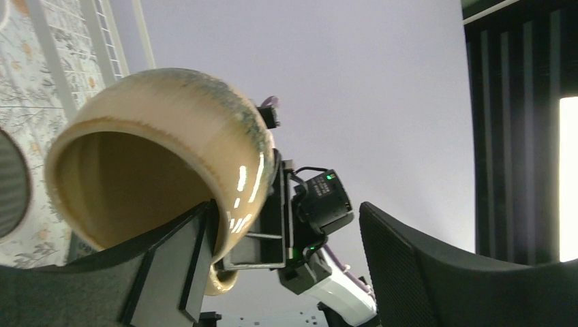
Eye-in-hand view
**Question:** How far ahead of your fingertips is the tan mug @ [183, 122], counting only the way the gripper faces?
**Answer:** 0.006 metres

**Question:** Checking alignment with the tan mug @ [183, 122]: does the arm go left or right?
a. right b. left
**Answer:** b. left

